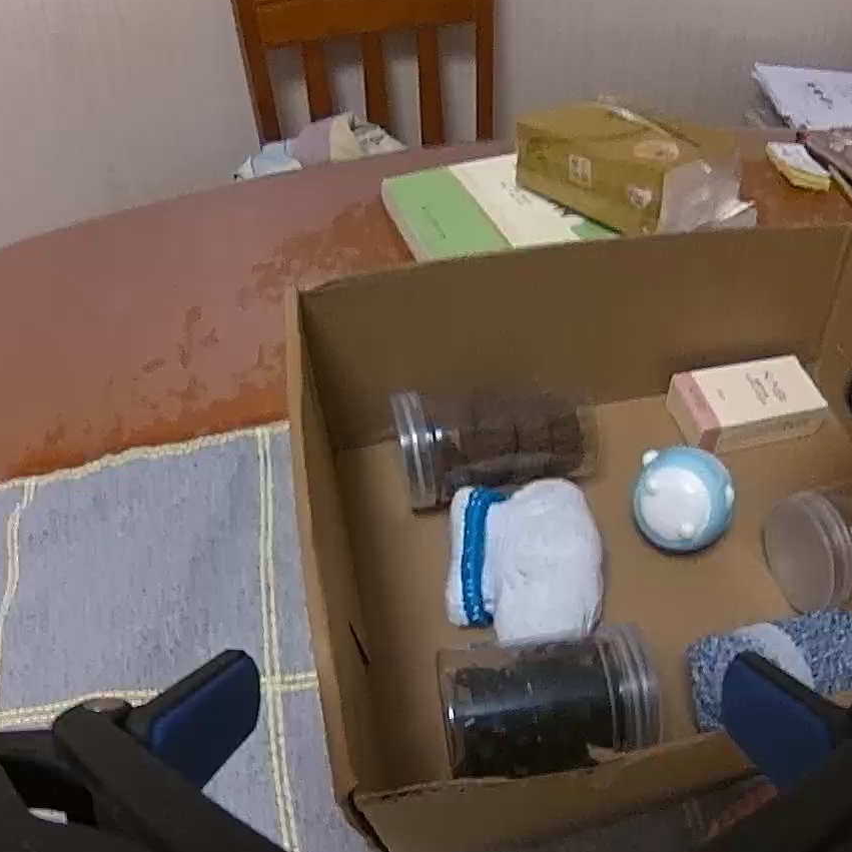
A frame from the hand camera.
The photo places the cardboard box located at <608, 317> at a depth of 352 mm.
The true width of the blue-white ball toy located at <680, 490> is 45 mm.
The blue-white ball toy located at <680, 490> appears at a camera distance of 312 mm.
